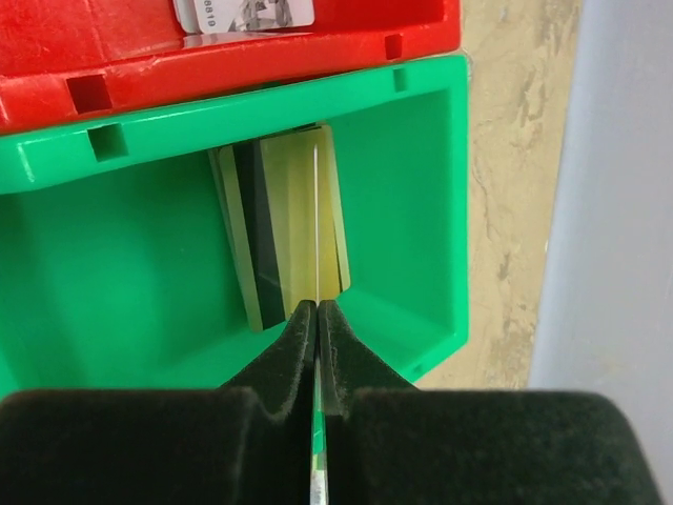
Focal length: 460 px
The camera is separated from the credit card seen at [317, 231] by 218 millimetres.
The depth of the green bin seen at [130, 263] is 176 millimetres.
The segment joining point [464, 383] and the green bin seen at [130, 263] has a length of 287 millimetres.
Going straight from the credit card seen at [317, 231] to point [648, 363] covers 350 millimetres.
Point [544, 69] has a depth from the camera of 344 millimetres.
